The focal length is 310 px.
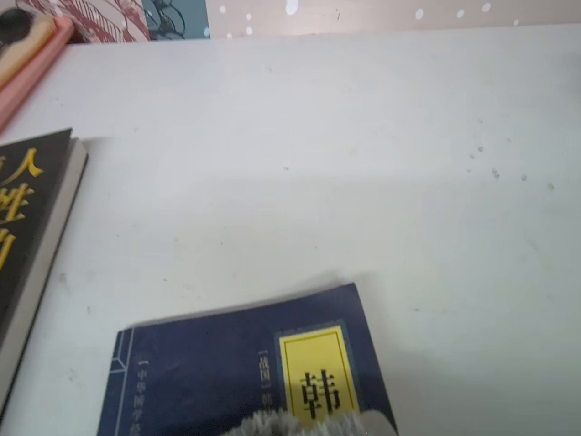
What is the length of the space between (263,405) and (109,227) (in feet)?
0.449

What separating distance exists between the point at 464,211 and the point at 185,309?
6.27 inches

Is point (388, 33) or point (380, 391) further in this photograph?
point (388, 33)

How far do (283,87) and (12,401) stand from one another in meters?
0.283

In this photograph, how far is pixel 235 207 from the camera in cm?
19.5

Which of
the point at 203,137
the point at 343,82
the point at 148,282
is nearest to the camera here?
the point at 148,282

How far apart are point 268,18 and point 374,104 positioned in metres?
0.196

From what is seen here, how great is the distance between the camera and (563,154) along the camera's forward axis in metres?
0.199

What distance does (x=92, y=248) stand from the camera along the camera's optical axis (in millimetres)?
178

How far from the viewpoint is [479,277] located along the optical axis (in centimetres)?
16.9

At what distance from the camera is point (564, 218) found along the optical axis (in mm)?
182

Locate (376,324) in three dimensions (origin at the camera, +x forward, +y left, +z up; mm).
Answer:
(158, -41, -49)

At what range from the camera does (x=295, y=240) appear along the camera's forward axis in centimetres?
17.8

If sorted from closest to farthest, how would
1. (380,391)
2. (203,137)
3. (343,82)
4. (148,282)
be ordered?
(380,391) → (148,282) → (203,137) → (343,82)

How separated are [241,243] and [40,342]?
116 mm

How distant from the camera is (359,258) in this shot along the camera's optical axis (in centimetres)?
16.9

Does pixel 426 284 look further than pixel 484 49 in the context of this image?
No

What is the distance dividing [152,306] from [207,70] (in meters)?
0.251

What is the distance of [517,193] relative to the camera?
0.185 m

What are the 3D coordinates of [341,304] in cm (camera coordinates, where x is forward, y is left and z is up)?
(15.6, -2.4, -3.9)

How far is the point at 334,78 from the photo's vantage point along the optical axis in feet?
0.991

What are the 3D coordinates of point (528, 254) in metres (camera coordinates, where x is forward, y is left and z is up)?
(0.175, -0.122, -0.017)

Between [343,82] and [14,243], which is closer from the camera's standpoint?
[14,243]
